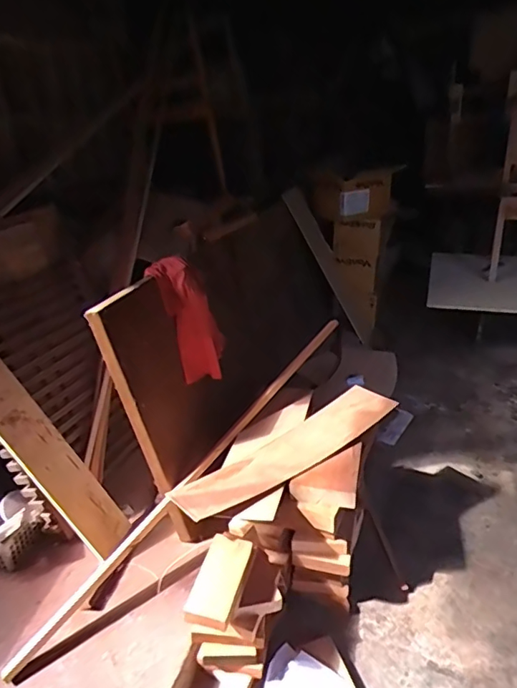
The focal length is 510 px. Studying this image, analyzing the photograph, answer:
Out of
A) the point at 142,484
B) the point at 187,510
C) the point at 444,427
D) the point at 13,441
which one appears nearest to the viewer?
the point at 187,510

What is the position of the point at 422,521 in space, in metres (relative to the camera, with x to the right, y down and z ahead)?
(0.562, 0.608, 1.728)

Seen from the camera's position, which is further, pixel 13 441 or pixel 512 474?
pixel 512 474

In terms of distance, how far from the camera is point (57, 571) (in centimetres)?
147.2

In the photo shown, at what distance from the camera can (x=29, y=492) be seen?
1.545m

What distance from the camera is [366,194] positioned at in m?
2.644

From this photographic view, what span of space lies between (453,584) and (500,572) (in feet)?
0.472

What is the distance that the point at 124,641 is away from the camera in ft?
4.211

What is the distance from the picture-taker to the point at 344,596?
140.5 cm

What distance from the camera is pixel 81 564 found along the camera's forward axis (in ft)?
4.897

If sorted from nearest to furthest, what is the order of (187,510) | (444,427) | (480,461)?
(187,510), (480,461), (444,427)

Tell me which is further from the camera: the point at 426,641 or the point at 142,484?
the point at 142,484

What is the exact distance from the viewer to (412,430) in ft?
6.874

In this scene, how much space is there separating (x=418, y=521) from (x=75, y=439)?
1195 millimetres

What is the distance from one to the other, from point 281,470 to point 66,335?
859 millimetres

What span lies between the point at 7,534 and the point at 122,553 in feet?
1.193

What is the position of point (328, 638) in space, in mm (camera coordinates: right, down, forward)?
(180, 759, 1301)

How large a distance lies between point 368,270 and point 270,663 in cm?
201.0

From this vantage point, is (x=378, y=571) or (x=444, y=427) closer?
(x=378, y=571)

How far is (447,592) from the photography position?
1.440 m

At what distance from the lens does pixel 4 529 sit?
1.476 metres

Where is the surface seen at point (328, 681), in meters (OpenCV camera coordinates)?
(0.169, 0.815, 1.221)

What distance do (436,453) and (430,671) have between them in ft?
2.764
